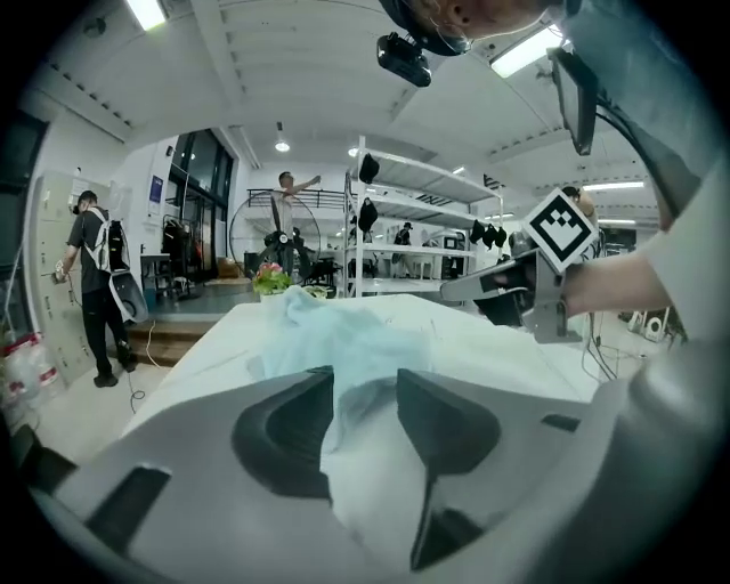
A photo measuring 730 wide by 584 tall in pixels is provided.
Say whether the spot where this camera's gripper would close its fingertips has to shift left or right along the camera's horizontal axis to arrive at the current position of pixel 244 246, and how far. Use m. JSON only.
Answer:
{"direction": "left", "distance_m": 0.885}

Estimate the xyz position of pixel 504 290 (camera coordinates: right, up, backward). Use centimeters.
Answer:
(15.1, -0.2, -15.6)

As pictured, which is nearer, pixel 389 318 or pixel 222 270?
pixel 389 318

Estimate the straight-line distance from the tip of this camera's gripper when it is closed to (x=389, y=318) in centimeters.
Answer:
35.3

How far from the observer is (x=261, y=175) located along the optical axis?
5.73 meters

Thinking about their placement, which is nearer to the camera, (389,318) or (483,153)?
(389,318)

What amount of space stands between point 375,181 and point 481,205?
1.75 metres

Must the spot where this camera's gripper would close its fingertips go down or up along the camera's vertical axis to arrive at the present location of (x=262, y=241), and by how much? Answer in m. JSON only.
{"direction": "up", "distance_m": 0.438}

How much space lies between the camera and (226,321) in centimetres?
37.2

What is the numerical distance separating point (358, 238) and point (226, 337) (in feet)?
3.96

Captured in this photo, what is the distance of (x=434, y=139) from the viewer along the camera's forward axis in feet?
6.47

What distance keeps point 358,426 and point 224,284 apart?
470.5 cm

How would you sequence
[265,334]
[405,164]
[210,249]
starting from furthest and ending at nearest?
[210,249] → [405,164] → [265,334]

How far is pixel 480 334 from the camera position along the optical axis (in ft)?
1.13

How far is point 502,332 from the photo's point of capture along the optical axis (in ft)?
1.14

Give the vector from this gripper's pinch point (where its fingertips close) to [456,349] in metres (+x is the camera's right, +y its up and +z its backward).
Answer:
(0.164, -0.060, -0.179)

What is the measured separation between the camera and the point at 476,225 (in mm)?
1684

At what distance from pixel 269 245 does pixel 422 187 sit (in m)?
1.92

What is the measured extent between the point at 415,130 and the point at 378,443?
2978 mm

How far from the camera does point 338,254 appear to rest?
8.427 feet

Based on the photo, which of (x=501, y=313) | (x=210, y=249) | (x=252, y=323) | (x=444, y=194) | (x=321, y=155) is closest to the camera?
(x=501, y=313)

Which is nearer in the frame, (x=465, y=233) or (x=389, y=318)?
(x=389, y=318)

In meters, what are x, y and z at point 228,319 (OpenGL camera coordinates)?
(-0.354, -0.083, -0.380)

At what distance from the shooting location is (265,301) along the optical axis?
0.40 meters

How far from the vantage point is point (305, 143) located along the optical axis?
4.86 m

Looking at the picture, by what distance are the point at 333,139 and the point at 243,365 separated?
6981mm

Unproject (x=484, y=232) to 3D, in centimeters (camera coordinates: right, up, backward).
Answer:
(136.5, 64.4, -168.9)
